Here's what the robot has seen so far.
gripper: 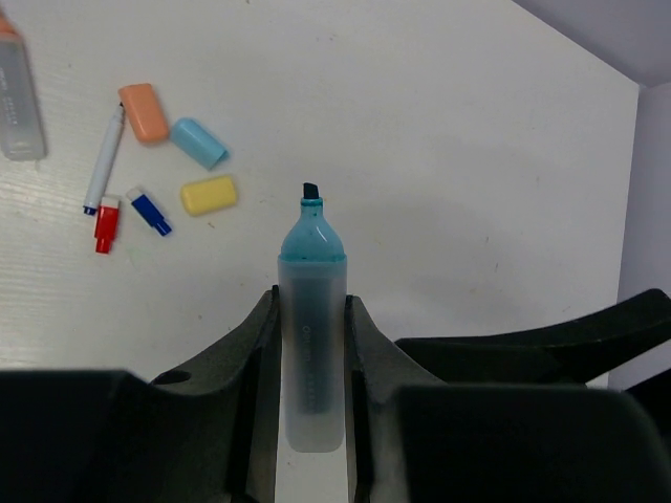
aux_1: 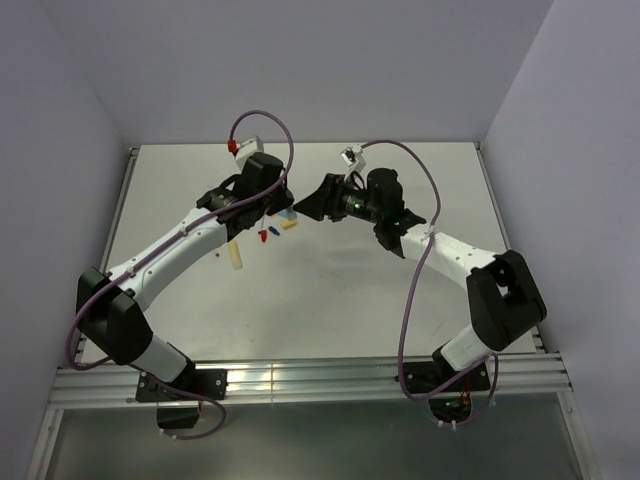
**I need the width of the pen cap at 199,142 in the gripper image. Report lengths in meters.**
0.024

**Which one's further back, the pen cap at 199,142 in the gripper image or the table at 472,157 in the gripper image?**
table

